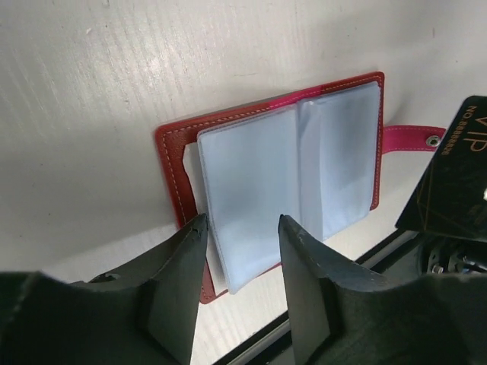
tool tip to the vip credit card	110 mm.
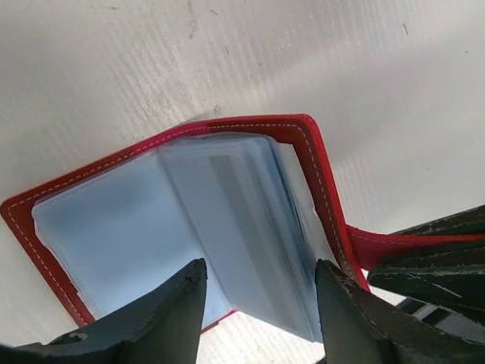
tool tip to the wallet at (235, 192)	32 mm.
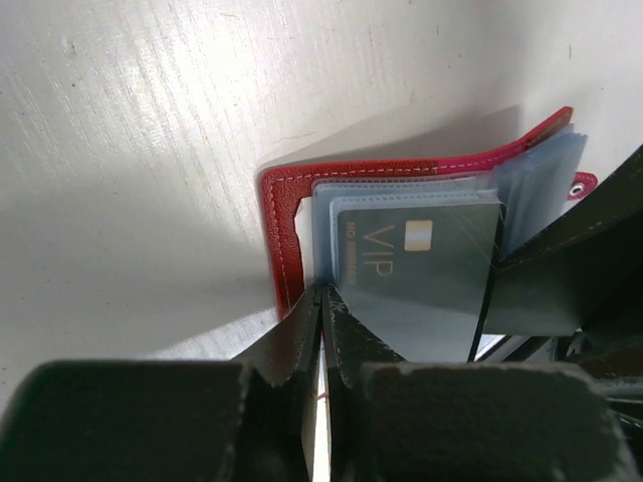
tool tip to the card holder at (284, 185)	45 mm.
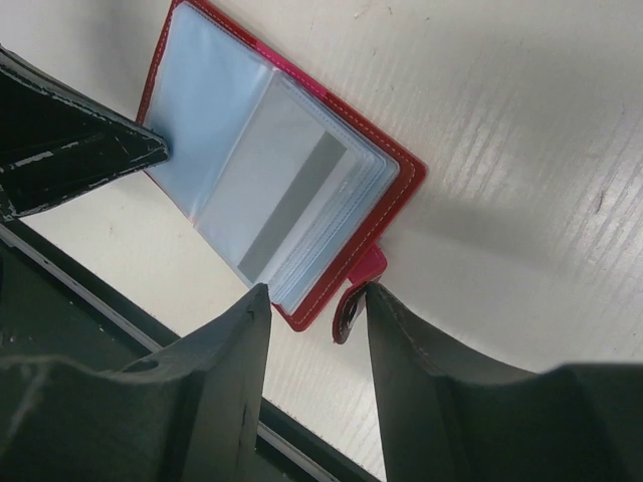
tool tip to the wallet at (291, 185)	60 mm.
